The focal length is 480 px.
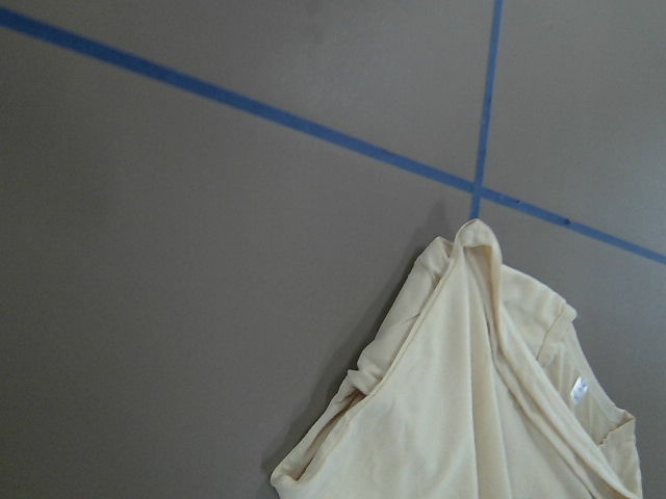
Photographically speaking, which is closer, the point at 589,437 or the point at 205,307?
the point at 205,307

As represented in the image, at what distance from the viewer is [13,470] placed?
22.1 centimetres

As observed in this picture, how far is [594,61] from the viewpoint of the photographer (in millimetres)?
427

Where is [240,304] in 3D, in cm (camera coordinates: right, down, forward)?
(-5.3, 3.0, 27.8)

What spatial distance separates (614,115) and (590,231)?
11.0 cm

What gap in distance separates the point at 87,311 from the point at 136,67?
0.419 feet

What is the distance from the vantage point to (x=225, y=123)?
0.27 m

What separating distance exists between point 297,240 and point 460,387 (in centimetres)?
15.0

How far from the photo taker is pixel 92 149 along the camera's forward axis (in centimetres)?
24.0

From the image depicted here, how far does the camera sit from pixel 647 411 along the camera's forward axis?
46.0 cm

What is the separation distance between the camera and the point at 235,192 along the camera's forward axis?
27.6 cm

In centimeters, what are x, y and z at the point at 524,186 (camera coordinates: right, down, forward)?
(15.1, -5.2, 38.2)

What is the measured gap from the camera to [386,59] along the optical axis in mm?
323

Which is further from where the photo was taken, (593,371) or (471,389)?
(593,371)

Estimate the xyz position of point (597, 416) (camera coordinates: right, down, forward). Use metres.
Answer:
(0.229, 0.142, 0.418)

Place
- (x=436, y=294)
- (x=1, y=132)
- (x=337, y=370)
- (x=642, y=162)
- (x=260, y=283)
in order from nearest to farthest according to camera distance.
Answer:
1. (x=1, y=132)
2. (x=260, y=283)
3. (x=337, y=370)
4. (x=436, y=294)
5. (x=642, y=162)

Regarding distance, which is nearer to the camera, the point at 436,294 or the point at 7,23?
the point at 7,23

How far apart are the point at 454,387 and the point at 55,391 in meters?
0.23

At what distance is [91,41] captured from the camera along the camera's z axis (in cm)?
24.1

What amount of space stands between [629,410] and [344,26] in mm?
416

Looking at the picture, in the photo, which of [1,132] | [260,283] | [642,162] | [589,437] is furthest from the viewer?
[642,162]

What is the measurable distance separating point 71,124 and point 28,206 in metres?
0.04

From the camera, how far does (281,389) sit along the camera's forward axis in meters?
0.29
